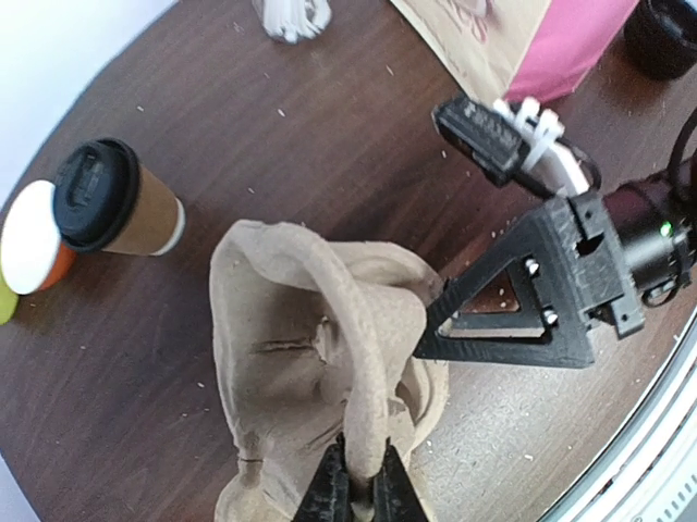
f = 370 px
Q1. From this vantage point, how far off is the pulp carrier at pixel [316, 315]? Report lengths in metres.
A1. roughly 0.153 metres

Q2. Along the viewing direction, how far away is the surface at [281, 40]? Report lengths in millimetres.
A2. roughly 324 millimetres

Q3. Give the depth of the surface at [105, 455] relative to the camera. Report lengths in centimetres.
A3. roughly 28.1 centimetres

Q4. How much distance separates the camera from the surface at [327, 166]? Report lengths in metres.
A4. roughly 0.298 metres

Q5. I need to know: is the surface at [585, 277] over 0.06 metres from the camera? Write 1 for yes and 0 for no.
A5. 1

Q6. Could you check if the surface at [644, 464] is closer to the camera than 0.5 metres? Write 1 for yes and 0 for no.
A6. 1

